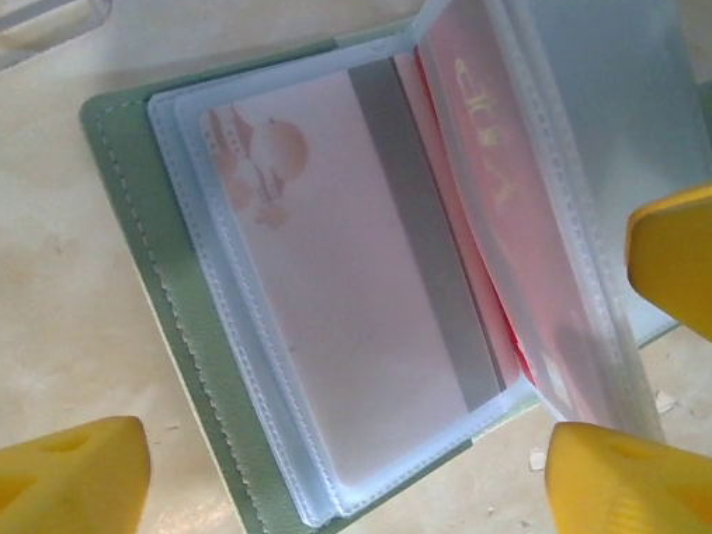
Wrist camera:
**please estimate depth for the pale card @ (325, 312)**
~117 mm

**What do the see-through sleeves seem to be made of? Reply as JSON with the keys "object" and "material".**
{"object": "see-through sleeves", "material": "clear plastic"}

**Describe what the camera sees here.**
An open green card holder with clear plastic sleeves lies on a pale, mottled surface. One sleeve holds a pale card with a dark stripe, and a red item with gold markings shows through a raised sleeve. Yellow gripper fingers poke in from the edges of the view.

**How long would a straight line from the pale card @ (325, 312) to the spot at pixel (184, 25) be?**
~68 mm

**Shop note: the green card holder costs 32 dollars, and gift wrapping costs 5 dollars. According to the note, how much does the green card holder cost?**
The green card holder costs 32 dollars.

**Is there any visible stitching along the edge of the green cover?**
Yes, there is.

